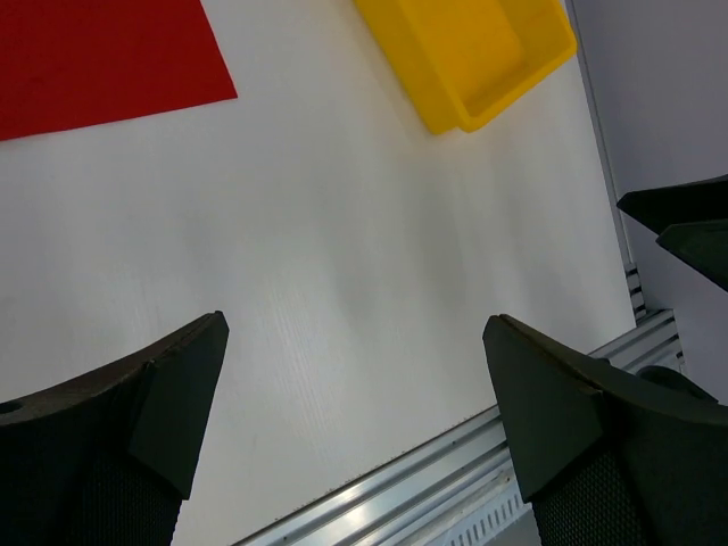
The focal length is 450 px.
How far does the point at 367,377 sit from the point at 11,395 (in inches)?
10.50

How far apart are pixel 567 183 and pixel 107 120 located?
1.787 feet

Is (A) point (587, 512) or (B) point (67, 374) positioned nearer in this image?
(A) point (587, 512)

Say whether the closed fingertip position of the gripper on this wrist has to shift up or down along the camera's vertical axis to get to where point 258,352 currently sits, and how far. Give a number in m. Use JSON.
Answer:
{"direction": "down", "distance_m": 0.045}

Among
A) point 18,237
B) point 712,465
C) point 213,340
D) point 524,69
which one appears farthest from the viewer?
point 524,69

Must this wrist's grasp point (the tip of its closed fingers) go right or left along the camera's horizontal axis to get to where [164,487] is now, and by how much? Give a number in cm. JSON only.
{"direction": "left", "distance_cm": 4.5}

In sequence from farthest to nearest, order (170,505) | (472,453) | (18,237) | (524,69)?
(524,69), (472,453), (18,237), (170,505)

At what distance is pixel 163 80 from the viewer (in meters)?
0.35

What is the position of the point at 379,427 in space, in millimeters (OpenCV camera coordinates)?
(13, 142, 419)

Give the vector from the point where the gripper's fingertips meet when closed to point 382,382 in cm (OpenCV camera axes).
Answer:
(2.0, 8.4, 27.6)

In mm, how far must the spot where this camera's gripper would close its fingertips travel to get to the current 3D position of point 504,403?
53

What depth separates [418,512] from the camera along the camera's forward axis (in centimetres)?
43.1

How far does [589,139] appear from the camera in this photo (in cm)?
64.7

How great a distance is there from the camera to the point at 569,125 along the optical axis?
626 millimetres

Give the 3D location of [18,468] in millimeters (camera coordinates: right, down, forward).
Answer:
(-49, 27, 62)

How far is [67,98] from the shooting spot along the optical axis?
31.5cm

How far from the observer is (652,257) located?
725mm

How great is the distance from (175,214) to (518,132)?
1.402 feet

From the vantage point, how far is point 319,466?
0.38 metres

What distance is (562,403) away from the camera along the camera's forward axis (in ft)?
0.33

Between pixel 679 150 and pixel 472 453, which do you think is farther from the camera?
pixel 679 150

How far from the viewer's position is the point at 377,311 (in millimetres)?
431

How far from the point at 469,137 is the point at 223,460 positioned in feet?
1.38

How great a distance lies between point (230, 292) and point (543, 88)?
1.655 ft

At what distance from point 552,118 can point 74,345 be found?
606 mm

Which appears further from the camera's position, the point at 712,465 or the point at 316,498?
the point at 316,498

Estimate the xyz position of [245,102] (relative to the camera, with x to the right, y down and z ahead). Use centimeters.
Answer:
(-10.4, -14.9, 38.3)
